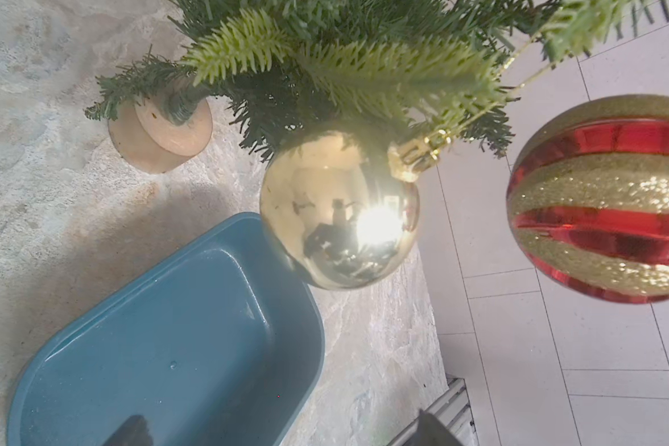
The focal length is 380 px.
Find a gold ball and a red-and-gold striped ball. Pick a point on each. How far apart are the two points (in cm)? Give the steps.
Gold ball: at (336, 205), depth ≈ 12.0 cm
Red-and-gold striped ball: at (636, 198), depth ≈ 14.3 cm
Difference across the image ≈ 11.7 cm
Depth difference = 14.3 - 12.0 = 2.3 cm
Distance = sqrt(difference across the image^2 + depth difference^2) = sqrt(11.7^2 + 2.3^2) = 11.9 cm
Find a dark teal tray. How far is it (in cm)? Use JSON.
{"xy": [195, 352], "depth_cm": 33.6}
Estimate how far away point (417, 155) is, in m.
0.118
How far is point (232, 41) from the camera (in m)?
0.132
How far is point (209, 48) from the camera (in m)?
0.126
